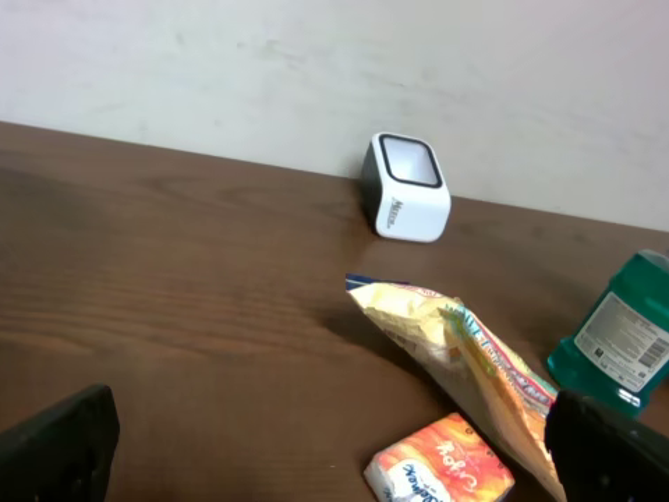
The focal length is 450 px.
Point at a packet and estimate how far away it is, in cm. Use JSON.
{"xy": [503, 396], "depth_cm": 27.0}
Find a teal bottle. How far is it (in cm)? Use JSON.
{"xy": [658, 311], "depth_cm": 31.6}
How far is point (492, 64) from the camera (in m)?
0.579
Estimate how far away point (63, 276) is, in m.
0.337
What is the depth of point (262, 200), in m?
0.518
